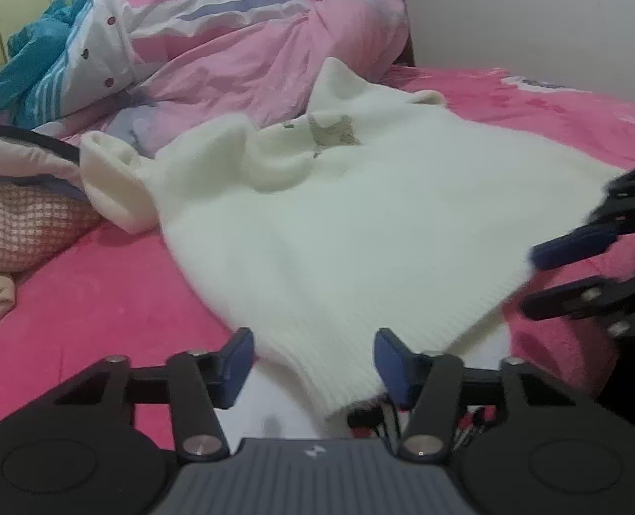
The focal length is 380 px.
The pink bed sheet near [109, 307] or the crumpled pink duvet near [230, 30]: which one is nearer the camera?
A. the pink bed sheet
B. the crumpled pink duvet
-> A.
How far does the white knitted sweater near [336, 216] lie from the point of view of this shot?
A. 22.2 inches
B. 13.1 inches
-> B.
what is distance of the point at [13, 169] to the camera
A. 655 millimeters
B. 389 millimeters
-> B.
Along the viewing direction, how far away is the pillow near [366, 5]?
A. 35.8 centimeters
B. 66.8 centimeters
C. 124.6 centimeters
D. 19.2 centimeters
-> B.
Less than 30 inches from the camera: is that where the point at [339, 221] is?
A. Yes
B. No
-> A.
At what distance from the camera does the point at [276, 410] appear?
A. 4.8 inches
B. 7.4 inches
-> B.
